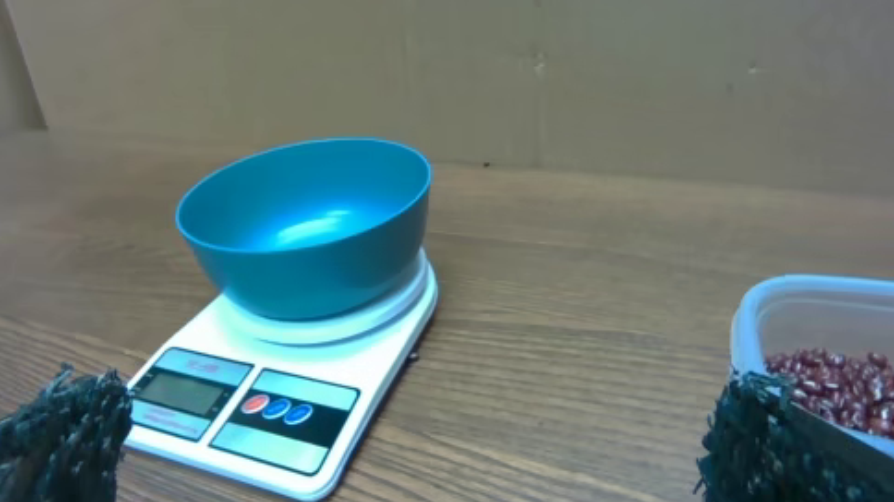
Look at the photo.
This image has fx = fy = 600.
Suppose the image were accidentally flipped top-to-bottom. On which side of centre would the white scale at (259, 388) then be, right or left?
Left.
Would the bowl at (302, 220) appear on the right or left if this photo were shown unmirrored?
Left.
